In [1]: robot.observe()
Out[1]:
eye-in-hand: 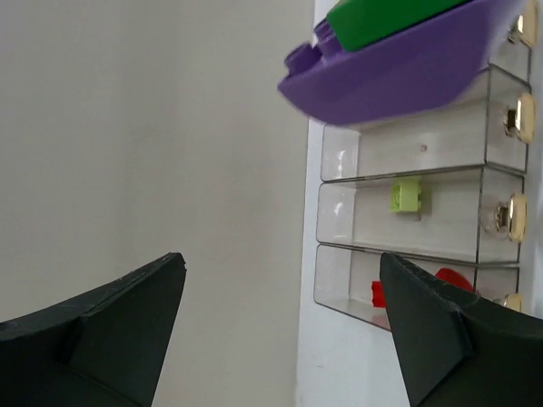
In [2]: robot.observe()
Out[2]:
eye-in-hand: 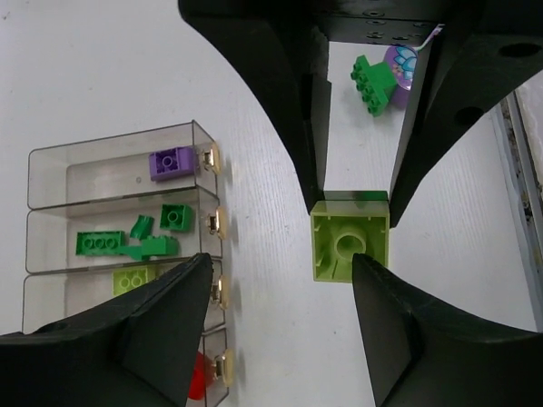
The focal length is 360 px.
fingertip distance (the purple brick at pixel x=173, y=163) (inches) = 13.7
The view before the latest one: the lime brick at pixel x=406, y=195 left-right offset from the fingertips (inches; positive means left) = -5.0
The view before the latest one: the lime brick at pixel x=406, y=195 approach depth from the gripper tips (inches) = 7.1
